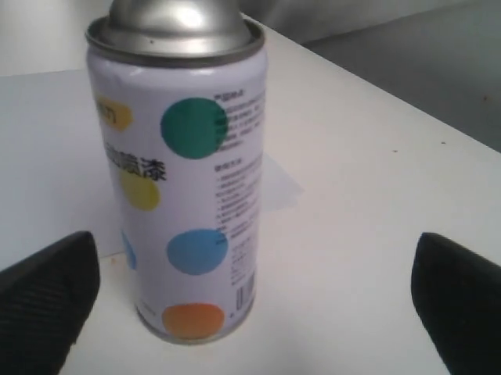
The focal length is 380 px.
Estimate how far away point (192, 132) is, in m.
0.116
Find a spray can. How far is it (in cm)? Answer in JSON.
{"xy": [178, 66], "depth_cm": 10.8}
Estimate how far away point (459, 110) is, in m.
0.455
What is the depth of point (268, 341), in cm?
18.0
